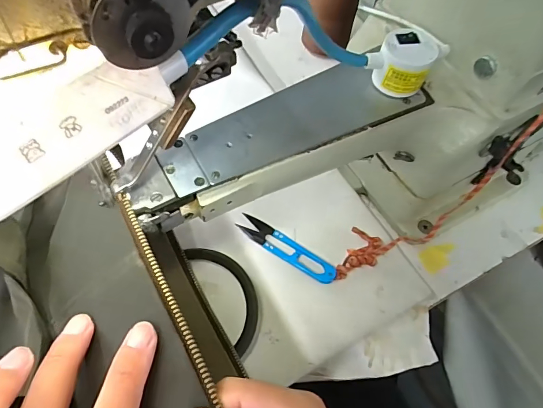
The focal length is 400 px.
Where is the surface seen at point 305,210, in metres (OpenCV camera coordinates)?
(0.033, 0.006, 0.391)

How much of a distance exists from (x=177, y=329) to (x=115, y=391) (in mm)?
39

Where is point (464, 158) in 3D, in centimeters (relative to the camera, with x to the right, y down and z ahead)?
(15.0, -3.5, 32.2)

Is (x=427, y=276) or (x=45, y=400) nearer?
(x=45, y=400)

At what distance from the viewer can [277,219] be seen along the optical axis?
15.19 inches

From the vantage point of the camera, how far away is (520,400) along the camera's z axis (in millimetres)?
604

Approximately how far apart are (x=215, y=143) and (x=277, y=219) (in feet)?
0.466

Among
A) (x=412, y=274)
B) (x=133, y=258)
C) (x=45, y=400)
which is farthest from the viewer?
(x=412, y=274)

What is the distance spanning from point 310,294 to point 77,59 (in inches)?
10.81

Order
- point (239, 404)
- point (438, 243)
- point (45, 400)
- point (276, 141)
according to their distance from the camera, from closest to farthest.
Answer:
point (45, 400) → point (239, 404) → point (276, 141) → point (438, 243)

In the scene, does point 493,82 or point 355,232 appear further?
point 355,232

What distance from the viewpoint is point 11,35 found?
110 mm

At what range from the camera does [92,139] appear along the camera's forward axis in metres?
0.125

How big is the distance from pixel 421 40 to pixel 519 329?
1.555 ft

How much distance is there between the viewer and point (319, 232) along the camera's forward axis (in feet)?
1.251

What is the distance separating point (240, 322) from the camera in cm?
33.6

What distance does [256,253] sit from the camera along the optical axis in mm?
370

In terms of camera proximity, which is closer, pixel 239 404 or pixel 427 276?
pixel 239 404

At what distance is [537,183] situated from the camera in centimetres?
44.2

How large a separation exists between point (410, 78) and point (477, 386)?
0.599m

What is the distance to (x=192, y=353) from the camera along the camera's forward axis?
0.639 ft

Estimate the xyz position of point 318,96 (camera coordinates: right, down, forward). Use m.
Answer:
(0.033, -0.077, 0.287)

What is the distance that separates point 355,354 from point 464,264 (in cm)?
14.1
